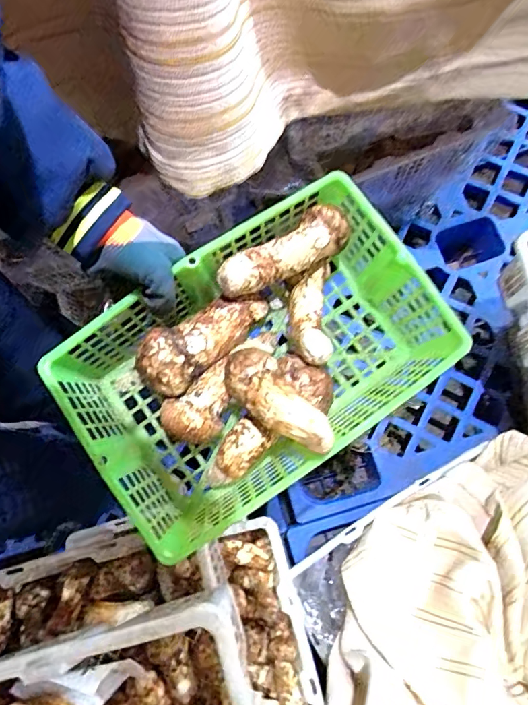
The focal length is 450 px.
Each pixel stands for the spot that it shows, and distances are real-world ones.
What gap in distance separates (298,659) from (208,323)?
0.53m

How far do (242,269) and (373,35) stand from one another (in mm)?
316

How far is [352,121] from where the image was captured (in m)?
0.71

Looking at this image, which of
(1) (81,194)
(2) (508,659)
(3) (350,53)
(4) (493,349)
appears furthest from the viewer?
(4) (493,349)

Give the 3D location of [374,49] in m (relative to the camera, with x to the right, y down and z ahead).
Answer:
(0.129, -0.352, 0.523)

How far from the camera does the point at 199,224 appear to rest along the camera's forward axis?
34.34 inches

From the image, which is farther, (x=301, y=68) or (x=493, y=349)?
(x=493, y=349)

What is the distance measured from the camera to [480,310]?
1.02 meters

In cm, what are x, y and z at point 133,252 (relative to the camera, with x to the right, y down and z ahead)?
(-10.7, -8.2, 36.7)

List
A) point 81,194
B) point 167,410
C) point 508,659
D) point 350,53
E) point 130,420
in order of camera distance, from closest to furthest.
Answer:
point 81,194 → point 167,410 → point 130,420 → point 350,53 → point 508,659

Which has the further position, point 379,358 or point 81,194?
point 379,358

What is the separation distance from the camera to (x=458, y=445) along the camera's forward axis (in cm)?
98.0

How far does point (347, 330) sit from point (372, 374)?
5.7 centimetres

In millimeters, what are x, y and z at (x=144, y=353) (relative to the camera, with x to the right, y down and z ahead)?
(-114, 1, 428)

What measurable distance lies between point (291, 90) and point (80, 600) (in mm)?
682

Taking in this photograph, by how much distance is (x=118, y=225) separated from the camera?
0.36 metres

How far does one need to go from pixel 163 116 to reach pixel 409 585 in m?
0.79

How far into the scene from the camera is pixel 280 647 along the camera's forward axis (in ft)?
2.17

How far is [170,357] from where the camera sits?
428mm

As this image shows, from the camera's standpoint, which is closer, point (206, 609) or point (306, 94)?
point (206, 609)

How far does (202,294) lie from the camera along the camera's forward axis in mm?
477

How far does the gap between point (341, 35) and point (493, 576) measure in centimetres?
77.6

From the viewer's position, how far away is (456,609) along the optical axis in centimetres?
70.7
